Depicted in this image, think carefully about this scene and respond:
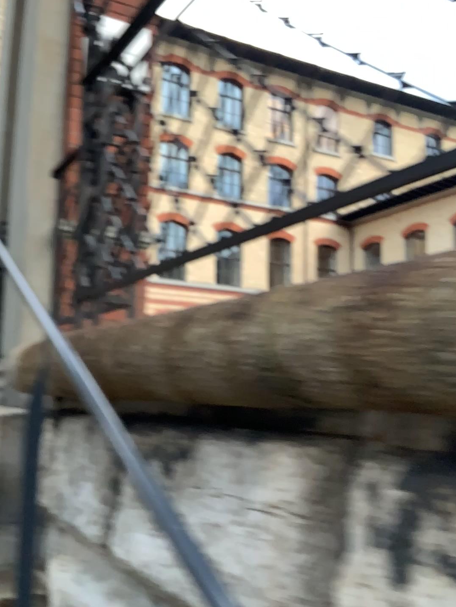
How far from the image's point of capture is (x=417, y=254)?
91cm

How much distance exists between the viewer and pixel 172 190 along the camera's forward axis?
1.76 metres

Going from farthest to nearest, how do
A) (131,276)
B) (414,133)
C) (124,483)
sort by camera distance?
(131,276) → (124,483) → (414,133)

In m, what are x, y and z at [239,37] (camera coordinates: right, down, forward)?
(0.02, -0.58, 1.49)

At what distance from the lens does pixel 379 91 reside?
1108 mm

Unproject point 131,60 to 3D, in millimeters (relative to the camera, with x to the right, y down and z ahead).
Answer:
(-307, -773, 2163)

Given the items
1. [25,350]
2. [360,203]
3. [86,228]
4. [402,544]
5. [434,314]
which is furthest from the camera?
[86,228]

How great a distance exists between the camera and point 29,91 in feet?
13.3

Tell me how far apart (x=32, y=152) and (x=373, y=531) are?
11.4 feet

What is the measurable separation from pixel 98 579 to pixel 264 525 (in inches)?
34.4

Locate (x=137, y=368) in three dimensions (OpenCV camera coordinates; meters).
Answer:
(-0.18, 0.13, 1.38)

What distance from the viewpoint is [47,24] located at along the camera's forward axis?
395 cm

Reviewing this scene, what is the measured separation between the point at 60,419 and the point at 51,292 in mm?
1545

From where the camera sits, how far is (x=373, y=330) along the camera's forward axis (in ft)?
2.59

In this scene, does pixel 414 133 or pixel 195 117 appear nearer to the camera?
pixel 414 133

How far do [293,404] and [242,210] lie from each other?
0.57m

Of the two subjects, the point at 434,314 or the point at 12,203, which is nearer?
the point at 434,314

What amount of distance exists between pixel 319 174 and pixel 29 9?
374 cm

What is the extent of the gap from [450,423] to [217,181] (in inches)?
34.3

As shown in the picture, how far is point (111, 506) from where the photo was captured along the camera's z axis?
172 cm

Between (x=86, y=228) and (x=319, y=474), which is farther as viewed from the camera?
(x=86, y=228)

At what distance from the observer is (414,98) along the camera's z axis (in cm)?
103

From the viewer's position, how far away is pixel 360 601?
2.98 feet
